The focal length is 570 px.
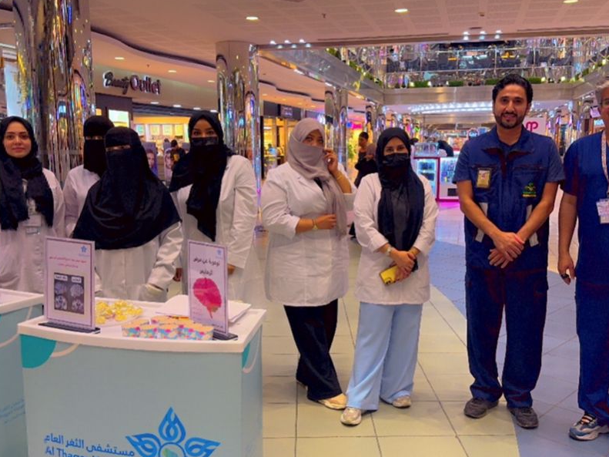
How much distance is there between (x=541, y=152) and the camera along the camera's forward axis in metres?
2.76

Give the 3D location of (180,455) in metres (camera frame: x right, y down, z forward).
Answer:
(-0.42, 0.76, 1.90)

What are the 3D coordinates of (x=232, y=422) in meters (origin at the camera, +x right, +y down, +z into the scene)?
(-0.24, 0.64, 1.86)

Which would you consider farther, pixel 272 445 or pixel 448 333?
pixel 448 333

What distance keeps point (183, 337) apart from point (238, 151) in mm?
8018

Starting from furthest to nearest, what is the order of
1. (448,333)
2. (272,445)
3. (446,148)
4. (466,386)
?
1. (446,148)
2. (448,333)
3. (466,386)
4. (272,445)

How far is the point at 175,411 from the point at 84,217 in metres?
1.15

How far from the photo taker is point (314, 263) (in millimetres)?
3024

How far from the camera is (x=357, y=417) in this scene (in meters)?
2.93

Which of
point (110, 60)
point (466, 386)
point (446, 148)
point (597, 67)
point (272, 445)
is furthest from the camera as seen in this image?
point (597, 67)

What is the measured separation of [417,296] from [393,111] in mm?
26497

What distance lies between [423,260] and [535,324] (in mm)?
652

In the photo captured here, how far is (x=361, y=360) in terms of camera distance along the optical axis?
9.88 feet

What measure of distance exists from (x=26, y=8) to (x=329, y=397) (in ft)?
13.1

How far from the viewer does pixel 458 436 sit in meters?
2.80

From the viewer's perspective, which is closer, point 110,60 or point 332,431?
point 332,431

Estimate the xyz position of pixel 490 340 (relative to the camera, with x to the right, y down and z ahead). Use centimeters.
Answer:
(99, 60, 297)

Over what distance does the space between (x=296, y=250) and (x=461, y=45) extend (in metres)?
19.3

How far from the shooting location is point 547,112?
1181 inches

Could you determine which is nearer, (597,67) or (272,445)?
(272,445)

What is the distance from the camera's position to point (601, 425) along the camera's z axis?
9.21 feet

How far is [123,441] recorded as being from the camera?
6.39 ft

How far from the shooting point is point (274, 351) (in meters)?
4.12
